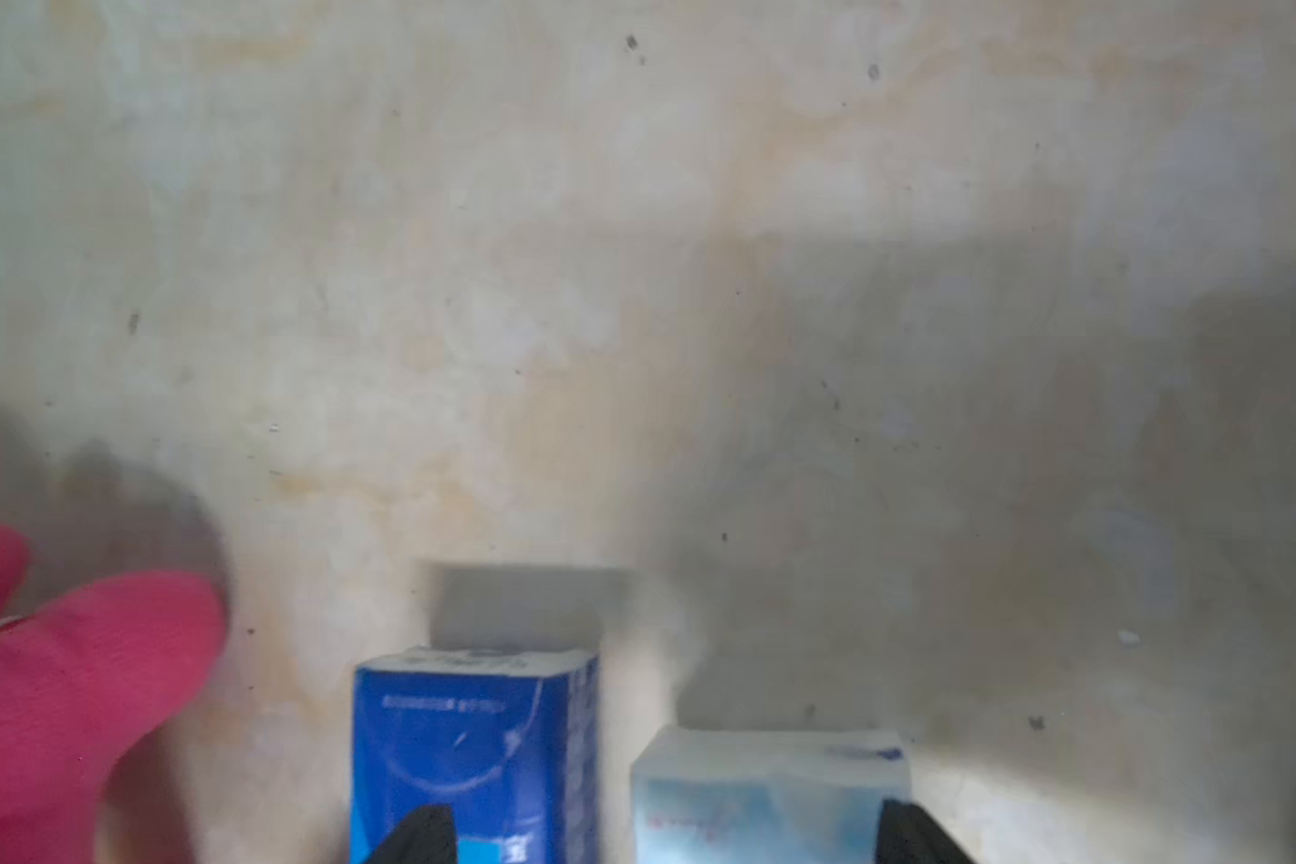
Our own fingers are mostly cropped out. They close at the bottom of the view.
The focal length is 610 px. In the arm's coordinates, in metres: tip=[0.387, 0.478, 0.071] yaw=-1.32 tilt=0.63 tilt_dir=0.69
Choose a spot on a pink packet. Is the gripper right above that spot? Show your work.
Pink packet: at (769, 837)
Where the gripper would land: (671, 800)
Error right in the picture ≈ 0.016 m
Error up in the picture ≈ -0.004 m
Picture right, in the arm's axes = (cos(yaw), sin(yaw)) = (cos(-1.32), sin(-1.32)) = (0.248, -0.969)
Picture up, in the arm's axes = (-sin(yaw), cos(yaw)) = (0.969, 0.248)
Move = error right × picture right + error up × picture up = 0.016 × (0.248, -0.969) + (-0.004) × (0.969, 0.248) = (0.000, -0.016) m
Goal = tip + move = (0.387, 0.478) + (0.000, -0.016) = (0.387, 0.462) m
Distance to move = √(0.000² + (-0.016)²) = 0.016 m
Lined up (within 0.02 m)? 0.016 < 0.02, so yes
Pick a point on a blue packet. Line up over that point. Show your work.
Blue packet: at (472, 763)
Where the gripper would land: (671, 800)
Error right in the picture ≈ -0.043 m
Error up in the picture ≈ 0.003 m
Picture right, in the arm's axes = (cos(yaw), sin(yaw)) = (cos(-1.32), sin(-1.32)) = (0.248, -0.969)
Picture up, in the arm's axes = (-sin(yaw), cos(yaw)) = (0.969, 0.248)
Move = error right × picture right + error up × picture up = -0.043 × (0.248, -0.969) + 0.003 × (0.969, 0.248) = (-0.008, 0.042) m
Goal = tip + move = (0.387, 0.478) + (-0.008, 0.042) = (0.379, 0.520) m
Distance to move = √((-0.008)² + 0.042²) = 0.043 m
Lined up before moving (within 0.02 m)? 0.043 ≥ 0.02, so no
